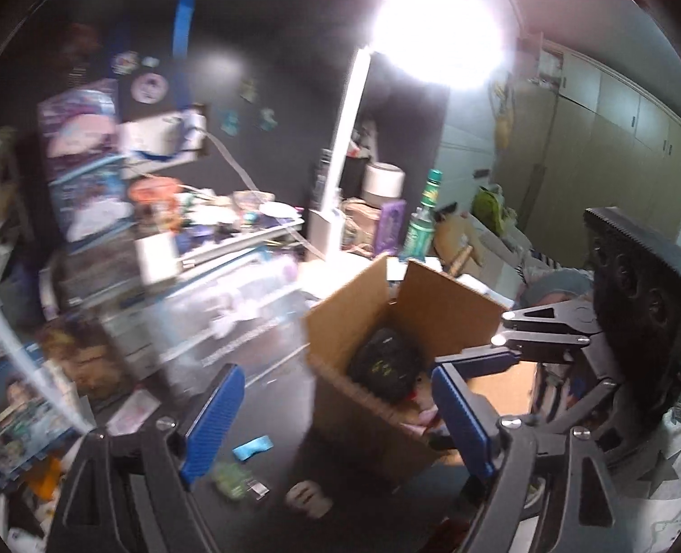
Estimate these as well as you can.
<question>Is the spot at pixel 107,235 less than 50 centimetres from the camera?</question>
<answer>Yes</answer>
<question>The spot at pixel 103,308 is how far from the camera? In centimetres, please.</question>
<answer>Roughly 23.8 centimetres.</answer>
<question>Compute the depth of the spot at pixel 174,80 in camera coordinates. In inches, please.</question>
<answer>The depth is 11.5 inches.</answer>
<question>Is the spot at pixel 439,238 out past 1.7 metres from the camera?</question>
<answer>No</answer>
